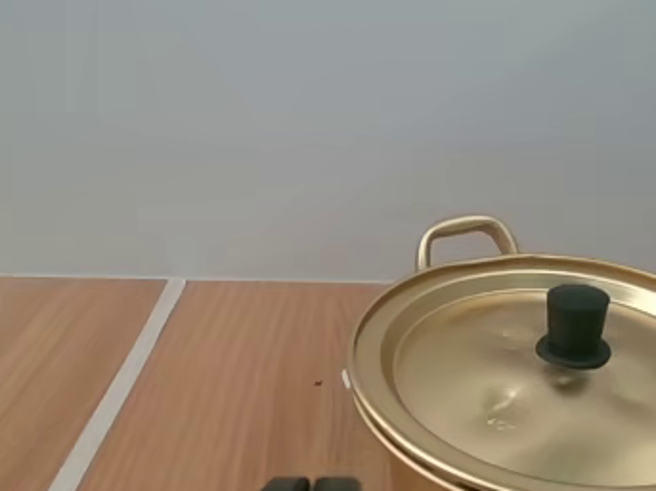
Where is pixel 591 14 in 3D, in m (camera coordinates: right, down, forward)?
(0.146, -0.128, 0.413)

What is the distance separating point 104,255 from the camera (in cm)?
51.3

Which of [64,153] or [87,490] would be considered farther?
[64,153]

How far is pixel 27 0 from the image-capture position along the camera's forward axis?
44.4 cm

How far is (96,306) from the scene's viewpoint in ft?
1.580

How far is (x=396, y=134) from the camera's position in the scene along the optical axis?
17.90 inches

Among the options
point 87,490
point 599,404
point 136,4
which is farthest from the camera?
point 136,4

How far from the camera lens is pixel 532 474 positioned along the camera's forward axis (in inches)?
8.82

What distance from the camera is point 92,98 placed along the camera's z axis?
46.5 cm

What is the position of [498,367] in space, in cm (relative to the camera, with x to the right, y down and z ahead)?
(6.4, 4.6, 27.2)

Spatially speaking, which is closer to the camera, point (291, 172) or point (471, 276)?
point (471, 276)

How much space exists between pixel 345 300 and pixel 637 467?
0.273 metres

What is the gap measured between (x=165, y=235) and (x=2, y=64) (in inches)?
5.32

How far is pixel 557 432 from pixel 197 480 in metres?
0.169

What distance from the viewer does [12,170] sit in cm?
49.3

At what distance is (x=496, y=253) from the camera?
1.579 feet

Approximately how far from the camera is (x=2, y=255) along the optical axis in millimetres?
521

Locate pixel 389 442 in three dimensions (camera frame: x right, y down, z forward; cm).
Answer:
(2.1, 6.6, 24.5)

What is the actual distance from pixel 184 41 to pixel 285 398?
212 mm

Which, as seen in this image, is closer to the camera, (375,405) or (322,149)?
(375,405)

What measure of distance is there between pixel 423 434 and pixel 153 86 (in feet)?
0.975

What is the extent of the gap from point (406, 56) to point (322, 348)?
174 mm

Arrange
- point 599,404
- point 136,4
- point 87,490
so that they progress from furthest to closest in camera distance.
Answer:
point 136,4
point 87,490
point 599,404
